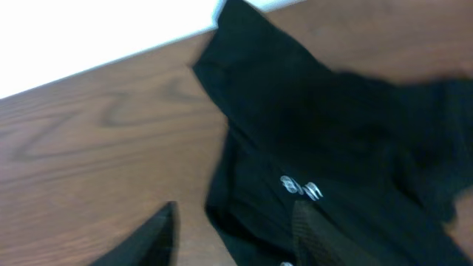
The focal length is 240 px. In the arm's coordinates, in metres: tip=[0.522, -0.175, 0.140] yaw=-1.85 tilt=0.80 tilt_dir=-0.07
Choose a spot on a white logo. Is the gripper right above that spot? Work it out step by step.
White logo: pixel (293, 187)
Spot straight below the gripper: (265, 220)
Offset right in the image ≈ 0.027 m
Offset up in the image ≈ 0.029 m
Image right, in the arm's axes = (cos(yaw), sin(yaw)) = (cos(-1.85), sin(-1.85)) = (-0.276, -0.961)
Image up, in the arm's axes = (-sin(yaw), cos(yaw)) = (0.961, -0.276)
Move = offset right × image right + offset up × image up = 0.027 × (-0.276, -0.961) + 0.029 × (0.961, -0.276) = (0.020, -0.034) m
New position = tip + move = (0.522, -0.175) + (0.020, -0.034) = (0.542, -0.209) m
Distance to move = √(0.020² + (-0.034)²) = 0.039 m
Lined up (within 0.02 m)? 0.039 ≥ 0.02, so no
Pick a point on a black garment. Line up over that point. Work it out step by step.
Black garment: pixel (349, 142)
Spot straight below the gripper: (265, 220)
Offset right in the image ≈ 0.080 m
Offset up in the image ≈ 0.068 m
Image right, in the arm's axes = (cos(yaw), sin(yaw)) = (cos(-1.85), sin(-1.85)) = (-0.276, -0.961)
Image up, in the arm's axes = (-sin(yaw), cos(yaw)) = (0.961, -0.276)
Move = offset right × image right + offset up × image up = 0.080 × (-0.276, -0.961) + 0.068 × (0.961, -0.276) = (0.043, -0.096) m
New position = tip + move = (0.522, -0.175) + (0.043, -0.096) = (0.565, -0.271) m
Distance to move = √(0.043² + (-0.096)²) = 0.105 m
Lined up before moving (within 0.02 m)? 0.105 ≥ 0.02, so no
